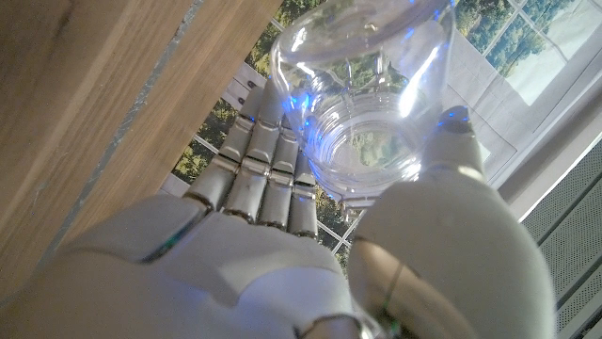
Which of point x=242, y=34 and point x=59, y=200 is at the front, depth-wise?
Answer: Between point x=242, y=34 and point x=59, y=200, the one closer to the camera is point x=59, y=200.
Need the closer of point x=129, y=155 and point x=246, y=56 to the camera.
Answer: Between point x=129, y=155 and point x=246, y=56, the one that comes first in depth is point x=129, y=155.
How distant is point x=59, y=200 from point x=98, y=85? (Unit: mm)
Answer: Point x=98, y=85 and point x=59, y=200 sit about 162 mm from each other.
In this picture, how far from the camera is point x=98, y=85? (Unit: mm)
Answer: Measured from the camera, point x=98, y=85 is 218 mm away.
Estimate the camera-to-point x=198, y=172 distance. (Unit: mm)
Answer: The camera sees point x=198, y=172 at a depth of 568 mm.
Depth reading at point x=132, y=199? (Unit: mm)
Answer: The range from the camera to point x=132, y=199 is 452 mm.
